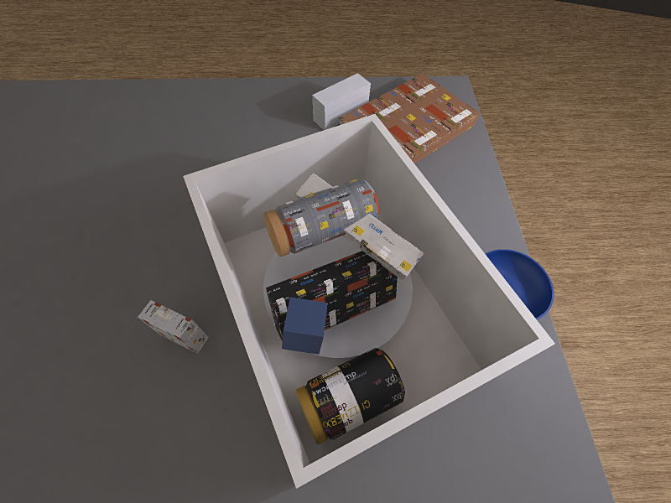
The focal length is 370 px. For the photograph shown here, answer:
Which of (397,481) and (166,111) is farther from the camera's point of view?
(166,111)

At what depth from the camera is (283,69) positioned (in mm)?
1897

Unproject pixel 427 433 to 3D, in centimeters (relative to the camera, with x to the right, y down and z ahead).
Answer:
(12.5, 24.9, 50.2)

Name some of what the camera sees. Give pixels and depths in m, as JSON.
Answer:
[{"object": "book", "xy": [418, 116], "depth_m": 0.774}, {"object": "box", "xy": [174, 326], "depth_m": 0.491}, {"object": "block", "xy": [304, 325], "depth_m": 0.428}]

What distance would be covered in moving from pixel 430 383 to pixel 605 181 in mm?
1503

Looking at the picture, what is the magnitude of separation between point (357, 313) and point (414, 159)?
0.355 m

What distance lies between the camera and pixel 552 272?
132.9cm

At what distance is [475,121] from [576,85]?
1.514 m

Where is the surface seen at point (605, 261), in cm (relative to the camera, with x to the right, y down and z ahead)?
(99.2, 3.5, 135.5)

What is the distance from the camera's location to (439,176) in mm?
734

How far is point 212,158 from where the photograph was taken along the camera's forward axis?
0.749 meters

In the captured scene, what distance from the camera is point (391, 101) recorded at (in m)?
0.796

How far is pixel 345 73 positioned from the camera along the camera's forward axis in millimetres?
1888

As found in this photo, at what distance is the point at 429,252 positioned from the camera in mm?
554

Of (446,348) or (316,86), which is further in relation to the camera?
(316,86)

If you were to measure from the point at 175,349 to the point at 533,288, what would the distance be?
573 mm

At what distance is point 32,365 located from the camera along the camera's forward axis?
1.770 feet

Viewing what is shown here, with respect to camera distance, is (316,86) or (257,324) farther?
(316,86)
